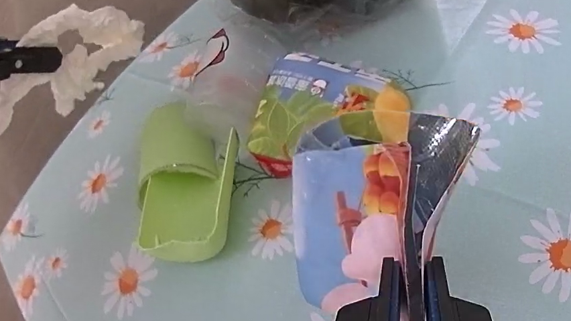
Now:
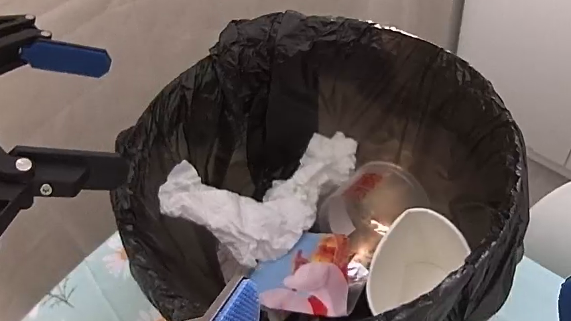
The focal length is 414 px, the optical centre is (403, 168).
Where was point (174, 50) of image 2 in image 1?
out of view
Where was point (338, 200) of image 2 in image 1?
out of view
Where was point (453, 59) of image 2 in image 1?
out of view
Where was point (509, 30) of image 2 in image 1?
out of view
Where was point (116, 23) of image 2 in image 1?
out of view
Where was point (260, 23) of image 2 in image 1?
out of view
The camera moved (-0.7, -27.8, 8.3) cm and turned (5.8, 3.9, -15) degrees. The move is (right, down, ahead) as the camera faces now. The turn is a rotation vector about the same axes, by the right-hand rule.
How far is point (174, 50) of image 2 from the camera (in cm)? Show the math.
Match in image 1: out of view, so can't triangulate
Depth by eye ≈ 55.1 cm
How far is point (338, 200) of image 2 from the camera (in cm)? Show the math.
Match in image 1: out of view, so can't triangulate
Depth by eye ≈ 32.8 cm
